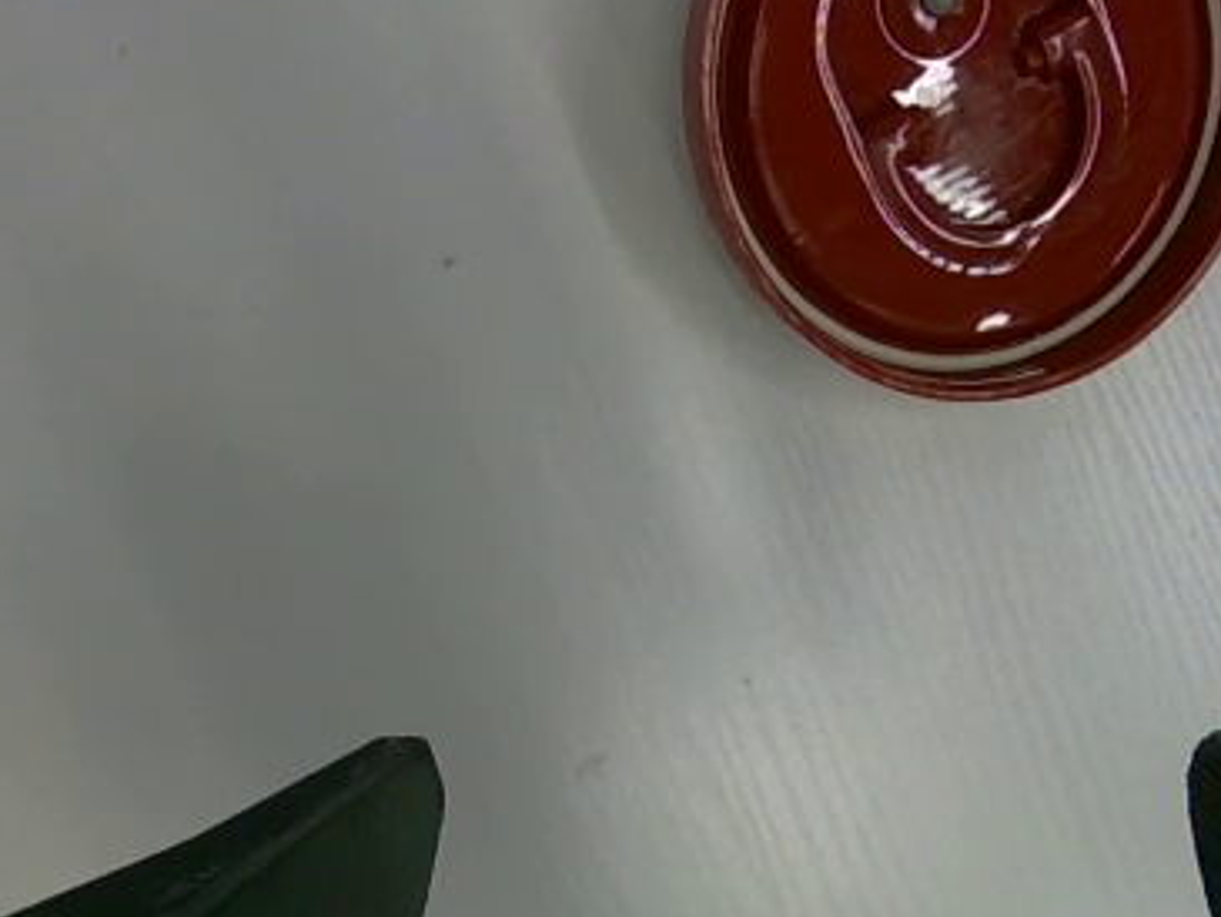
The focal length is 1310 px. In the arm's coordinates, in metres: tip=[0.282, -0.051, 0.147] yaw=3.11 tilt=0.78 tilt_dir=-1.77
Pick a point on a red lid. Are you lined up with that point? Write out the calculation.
Red lid: at (988, 31)
Spot straight below the gripper: (713, 629)
Offset right in the image ≈ 0.052 m
Offset up in the image ≈ 0.117 m
Image right, in the arm's axes = (cos(yaw), sin(yaw)) = (cos(3.11), sin(3.11)) = (-1.000, 0.032)
Image up, in the arm's axes = (-sin(yaw), cos(yaw)) = (-0.032, -1.000)
Move = offset right · image right + offset up · image up = 0.052 · (-1.000, 0.032) + 0.117 · (-0.032, -1.000) = (-0.056, -0.115) m
Goal = tip + move = (0.282, -0.051) + (-0.056, -0.115) = (0.226, -0.166) m
Length of the move = √((-0.056)² + (-0.115)²) = 0.128 m
Lined up (within 0.02 m)? 0.128 ≥ 0.02, so no
